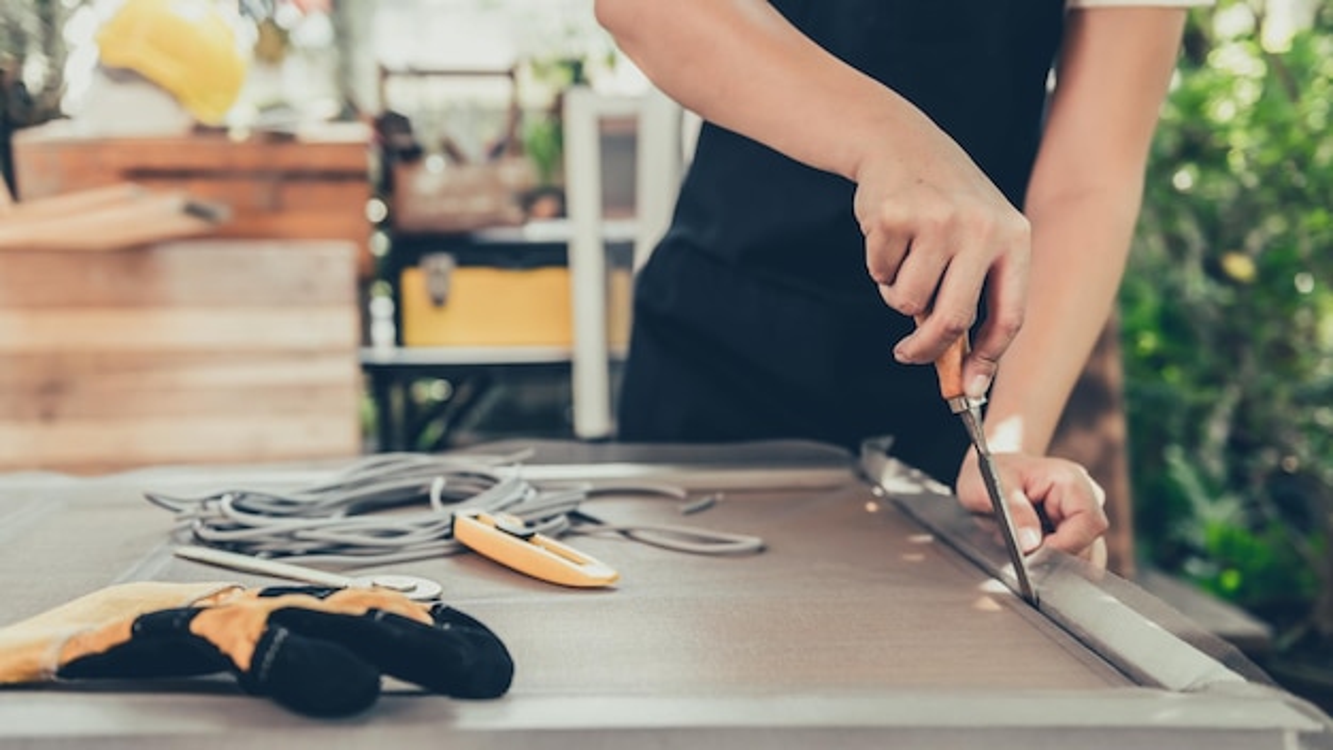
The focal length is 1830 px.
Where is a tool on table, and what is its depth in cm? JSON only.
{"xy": [984, 457], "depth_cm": 103.1}
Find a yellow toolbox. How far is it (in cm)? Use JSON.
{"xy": [499, 303], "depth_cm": 292.9}
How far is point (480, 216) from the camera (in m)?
2.903
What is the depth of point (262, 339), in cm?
200.7
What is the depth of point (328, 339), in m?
2.025
